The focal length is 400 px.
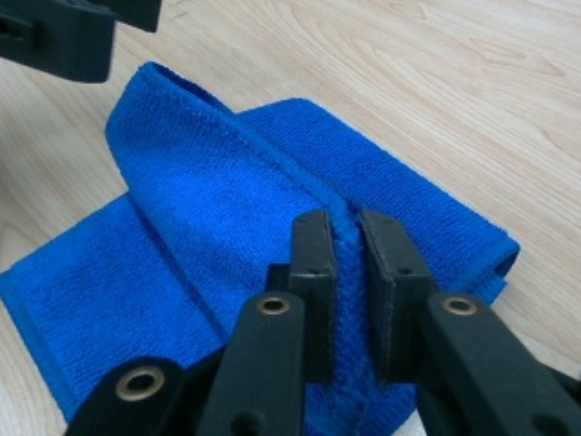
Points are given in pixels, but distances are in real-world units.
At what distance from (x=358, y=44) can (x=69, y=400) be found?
0.813 feet

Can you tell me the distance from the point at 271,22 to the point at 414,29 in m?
0.103

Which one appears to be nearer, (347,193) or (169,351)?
(169,351)

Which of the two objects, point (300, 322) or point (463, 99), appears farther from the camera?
point (463, 99)

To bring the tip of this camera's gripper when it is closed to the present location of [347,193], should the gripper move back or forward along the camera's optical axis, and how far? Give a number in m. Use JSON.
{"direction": "forward", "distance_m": 0.043}

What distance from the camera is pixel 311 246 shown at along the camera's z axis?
0.274 ft

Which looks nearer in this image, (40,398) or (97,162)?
(40,398)

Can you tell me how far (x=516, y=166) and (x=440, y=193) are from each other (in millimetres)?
62

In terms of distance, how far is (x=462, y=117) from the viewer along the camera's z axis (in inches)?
8.24

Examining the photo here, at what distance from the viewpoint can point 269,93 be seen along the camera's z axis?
24.1cm

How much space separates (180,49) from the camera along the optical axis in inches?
11.15

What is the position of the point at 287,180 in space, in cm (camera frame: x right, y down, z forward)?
(-0.1, -1.0, 10.7)

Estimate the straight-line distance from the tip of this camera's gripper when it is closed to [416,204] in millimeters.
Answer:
53

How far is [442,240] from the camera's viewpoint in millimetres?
138

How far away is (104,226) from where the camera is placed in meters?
0.170

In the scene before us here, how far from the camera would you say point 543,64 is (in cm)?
22.7

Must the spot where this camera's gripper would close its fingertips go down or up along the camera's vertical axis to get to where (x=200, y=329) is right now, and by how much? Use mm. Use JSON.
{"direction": "down", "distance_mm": 33}

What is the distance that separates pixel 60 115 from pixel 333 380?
253 millimetres

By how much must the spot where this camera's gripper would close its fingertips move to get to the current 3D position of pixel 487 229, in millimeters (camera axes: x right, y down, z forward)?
(58, -2, 29)

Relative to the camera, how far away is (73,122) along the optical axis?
249 mm

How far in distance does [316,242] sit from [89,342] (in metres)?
0.104

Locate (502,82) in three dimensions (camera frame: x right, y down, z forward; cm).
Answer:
(12.3, -7.8, 22.2)

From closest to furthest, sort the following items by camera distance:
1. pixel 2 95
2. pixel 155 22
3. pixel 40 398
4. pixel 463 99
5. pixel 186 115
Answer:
1. pixel 186 115
2. pixel 40 398
3. pixel 155 22
4. pixel 463 99
5. pixel 2 95

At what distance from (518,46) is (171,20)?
0.821ft

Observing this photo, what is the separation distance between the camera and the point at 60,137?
242 millimetres

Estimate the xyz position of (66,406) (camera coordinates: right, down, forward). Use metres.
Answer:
(-0.068, 0.057, 0.122)

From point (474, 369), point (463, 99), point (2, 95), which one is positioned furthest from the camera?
point (2, 95)
